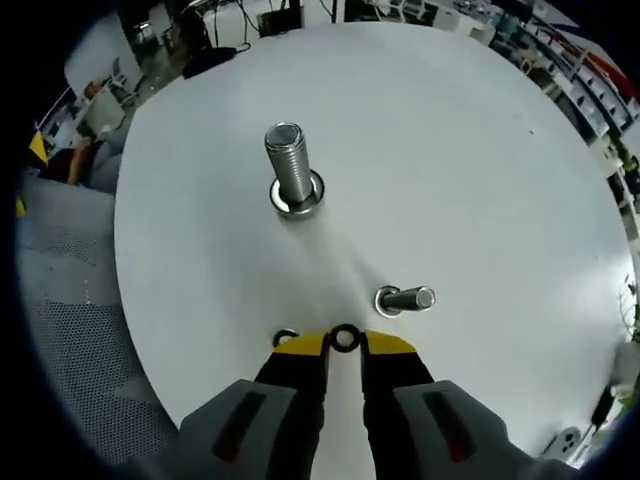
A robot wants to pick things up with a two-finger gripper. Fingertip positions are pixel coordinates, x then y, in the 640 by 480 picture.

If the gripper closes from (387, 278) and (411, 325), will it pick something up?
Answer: Yes

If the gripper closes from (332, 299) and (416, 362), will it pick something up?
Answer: No

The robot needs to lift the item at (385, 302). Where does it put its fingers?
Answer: [[396, 269], [403, 334]]

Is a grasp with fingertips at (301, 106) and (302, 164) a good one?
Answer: No

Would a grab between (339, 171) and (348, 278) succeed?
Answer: No

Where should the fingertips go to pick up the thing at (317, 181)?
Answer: [[240, 181], [344, 153]]

